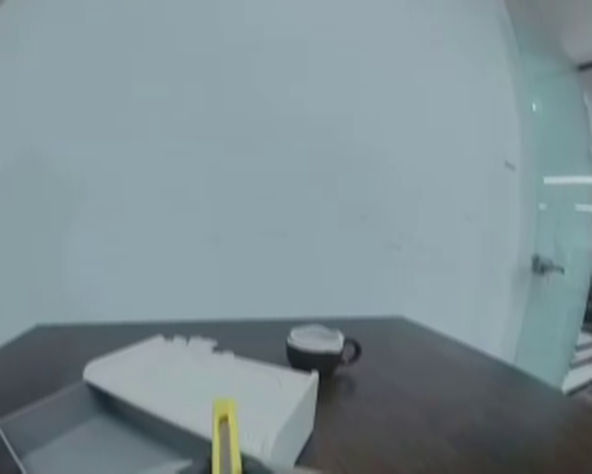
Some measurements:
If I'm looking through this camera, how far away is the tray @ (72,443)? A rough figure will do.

8 inches

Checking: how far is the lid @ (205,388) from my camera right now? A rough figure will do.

10 inches

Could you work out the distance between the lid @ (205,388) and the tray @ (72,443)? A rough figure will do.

7 inches

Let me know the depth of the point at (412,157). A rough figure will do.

42 inches

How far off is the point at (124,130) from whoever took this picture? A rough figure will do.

29 inches

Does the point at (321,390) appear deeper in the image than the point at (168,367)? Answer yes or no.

Yes

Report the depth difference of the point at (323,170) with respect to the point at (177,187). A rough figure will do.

6 inches

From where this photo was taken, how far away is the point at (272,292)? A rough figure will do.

34 inches

